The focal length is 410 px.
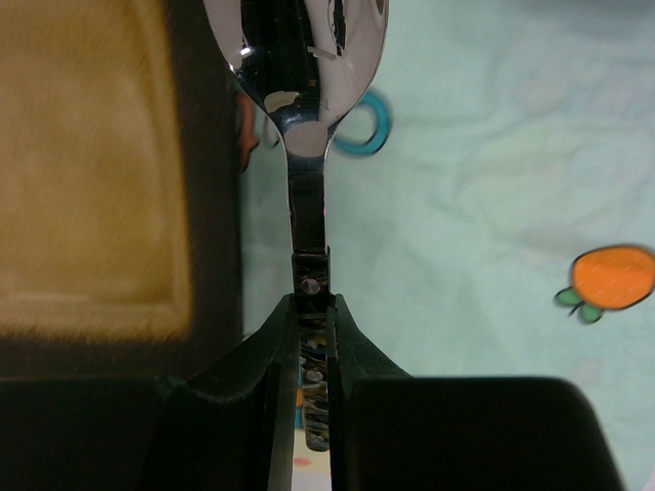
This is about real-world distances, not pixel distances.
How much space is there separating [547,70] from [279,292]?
138mm

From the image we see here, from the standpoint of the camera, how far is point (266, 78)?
10.0cm

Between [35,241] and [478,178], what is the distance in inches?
7.59

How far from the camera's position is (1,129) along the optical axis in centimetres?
16.1

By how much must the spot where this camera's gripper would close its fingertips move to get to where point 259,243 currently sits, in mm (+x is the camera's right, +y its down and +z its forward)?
(-25, -21, 27)

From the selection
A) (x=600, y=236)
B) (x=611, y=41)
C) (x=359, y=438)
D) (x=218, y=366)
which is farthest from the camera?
(x=600, y=236)

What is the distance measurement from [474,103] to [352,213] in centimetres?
6.3

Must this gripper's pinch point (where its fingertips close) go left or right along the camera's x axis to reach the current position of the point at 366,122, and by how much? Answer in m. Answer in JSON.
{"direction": "right", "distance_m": 0.020}

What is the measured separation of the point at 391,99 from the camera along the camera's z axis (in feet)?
0.500

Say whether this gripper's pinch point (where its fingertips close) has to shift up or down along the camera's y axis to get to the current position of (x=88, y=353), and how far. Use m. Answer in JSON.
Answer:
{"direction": "down", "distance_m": 0.029}

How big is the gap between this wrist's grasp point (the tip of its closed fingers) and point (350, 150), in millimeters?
60

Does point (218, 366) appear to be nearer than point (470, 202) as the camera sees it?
Yes

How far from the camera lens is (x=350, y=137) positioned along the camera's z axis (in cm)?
15.8

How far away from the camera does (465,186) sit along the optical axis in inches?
6.40

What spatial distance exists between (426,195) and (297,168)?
0.071 metres

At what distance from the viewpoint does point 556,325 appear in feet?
0.599

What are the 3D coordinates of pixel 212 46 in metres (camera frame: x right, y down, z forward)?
(-0.039, -0.067, 0.134)

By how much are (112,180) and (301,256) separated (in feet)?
0.315

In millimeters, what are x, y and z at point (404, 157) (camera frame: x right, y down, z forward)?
(30, -36, 160)

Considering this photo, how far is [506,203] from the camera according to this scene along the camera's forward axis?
16.4 centimetres

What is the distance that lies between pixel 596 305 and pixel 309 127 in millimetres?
154

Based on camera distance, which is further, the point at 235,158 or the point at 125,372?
the point at 125,372

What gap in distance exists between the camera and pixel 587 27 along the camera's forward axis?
14.1cm

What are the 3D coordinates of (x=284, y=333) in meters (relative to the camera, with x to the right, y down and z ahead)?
(-0.011, 0.021, 0.101)

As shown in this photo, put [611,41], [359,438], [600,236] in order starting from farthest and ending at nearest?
1. [600,236]
2. [611,41]
3. [359,438]

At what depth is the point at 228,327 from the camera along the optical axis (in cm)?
17.0

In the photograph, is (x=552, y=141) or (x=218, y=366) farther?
(x=552, y=141)
